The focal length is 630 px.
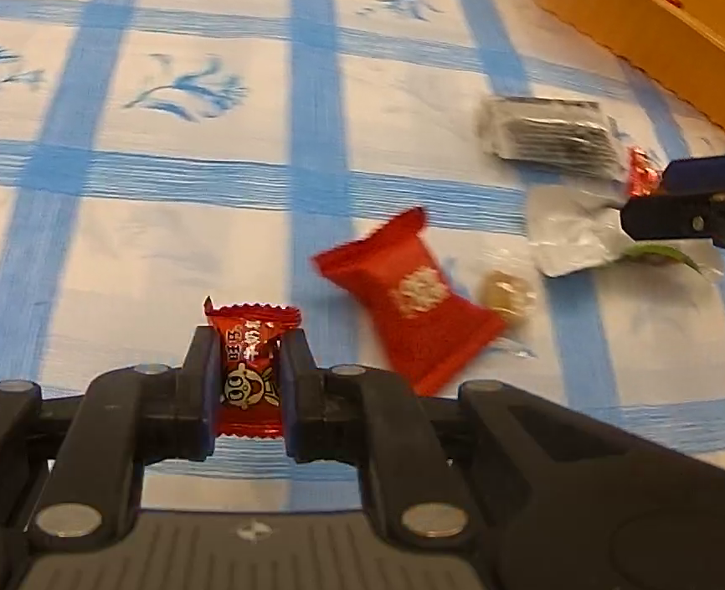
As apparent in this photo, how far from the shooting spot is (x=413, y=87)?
0.329 m

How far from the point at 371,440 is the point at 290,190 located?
0.665 ft

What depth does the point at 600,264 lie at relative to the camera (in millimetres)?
298

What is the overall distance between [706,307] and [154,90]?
31.1 cm

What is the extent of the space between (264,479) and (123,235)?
0.374 feet

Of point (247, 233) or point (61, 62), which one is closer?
point (247, 233)

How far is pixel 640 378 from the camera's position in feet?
0.888

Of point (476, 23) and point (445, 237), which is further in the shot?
point (476, 23)

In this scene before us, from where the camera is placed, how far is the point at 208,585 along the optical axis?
0.055 meters

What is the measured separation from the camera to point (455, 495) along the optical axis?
0.071 metres

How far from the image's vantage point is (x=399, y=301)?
9.06 inches

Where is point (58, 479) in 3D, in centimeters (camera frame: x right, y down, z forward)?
(-3.5, 2.4, 6.7)

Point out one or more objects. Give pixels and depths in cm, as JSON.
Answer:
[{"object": "blue-checked tablecloth", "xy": [120, 78], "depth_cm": 28.2}, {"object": "red packet", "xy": [408, 305], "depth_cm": 23.0}, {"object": "small red candy", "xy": [249, 328], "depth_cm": 14.1}, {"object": "tan sweet", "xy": [509, 296], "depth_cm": 26.2}]

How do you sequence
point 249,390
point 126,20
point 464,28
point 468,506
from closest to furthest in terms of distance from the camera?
point 468,506
point 249,390
point 126,20
point 464,28

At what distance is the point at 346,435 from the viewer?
0.324ft

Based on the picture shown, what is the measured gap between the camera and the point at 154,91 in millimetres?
282

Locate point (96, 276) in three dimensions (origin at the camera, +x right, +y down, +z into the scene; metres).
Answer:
(-0.103, -0.005, 0.229)

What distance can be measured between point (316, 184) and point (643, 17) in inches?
10.47
